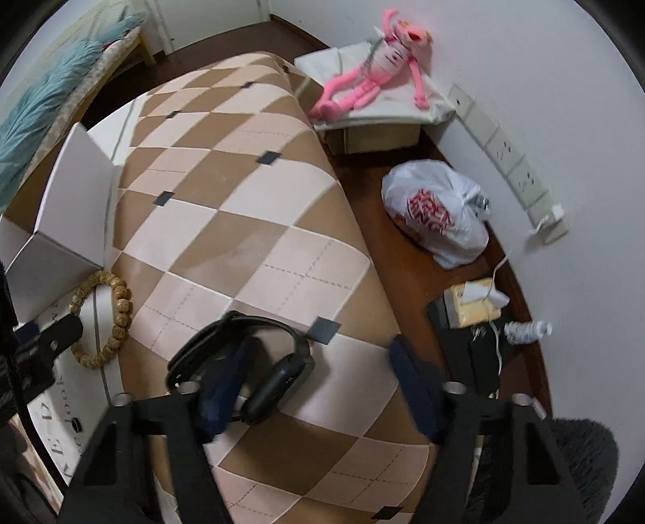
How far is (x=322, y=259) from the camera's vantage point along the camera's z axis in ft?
0.44

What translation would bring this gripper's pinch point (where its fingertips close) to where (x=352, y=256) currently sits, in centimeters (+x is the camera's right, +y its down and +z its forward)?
(1.6, -4.6, 0.6)

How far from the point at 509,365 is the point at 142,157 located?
826mm

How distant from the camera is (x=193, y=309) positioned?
127mm

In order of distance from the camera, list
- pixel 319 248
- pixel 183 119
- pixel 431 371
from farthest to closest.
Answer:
pixel 183 119 > pixel 319 248 > pixel 431 371

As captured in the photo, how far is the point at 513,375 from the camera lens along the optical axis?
0.49m

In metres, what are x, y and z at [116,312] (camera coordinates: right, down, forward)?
(-0.137, 0.026, 0.124)

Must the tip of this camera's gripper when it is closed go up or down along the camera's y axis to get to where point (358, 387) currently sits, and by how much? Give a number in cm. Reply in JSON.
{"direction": "down", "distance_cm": 2.0}

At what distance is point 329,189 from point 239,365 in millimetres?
113

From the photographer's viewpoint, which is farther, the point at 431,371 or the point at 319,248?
the point at 319,248

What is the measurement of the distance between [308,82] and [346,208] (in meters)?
0.32

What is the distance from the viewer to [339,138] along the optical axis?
57.4 cm

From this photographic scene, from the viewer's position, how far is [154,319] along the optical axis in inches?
4.94

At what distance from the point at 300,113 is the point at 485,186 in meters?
0.55

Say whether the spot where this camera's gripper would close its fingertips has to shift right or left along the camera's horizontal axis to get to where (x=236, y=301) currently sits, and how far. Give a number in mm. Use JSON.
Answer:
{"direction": "left", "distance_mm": 46}

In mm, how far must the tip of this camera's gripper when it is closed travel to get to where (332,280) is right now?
34

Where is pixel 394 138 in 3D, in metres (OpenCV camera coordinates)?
(0.201, -0.368, 0.579)

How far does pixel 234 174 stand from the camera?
153 millimetres

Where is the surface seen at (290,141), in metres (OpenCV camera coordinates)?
(-0.021, -0.096, 0.161)

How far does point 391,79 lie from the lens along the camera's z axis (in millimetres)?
522

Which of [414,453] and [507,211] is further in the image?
[507,211]

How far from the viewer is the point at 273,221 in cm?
14.2

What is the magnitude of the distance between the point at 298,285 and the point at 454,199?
45.3 cm

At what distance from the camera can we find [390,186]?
1.874 feet

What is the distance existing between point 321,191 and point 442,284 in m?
0.54

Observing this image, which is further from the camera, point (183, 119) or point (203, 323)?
point (183, 119)

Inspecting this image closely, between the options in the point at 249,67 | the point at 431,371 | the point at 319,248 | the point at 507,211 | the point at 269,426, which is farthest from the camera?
the point at 507,211
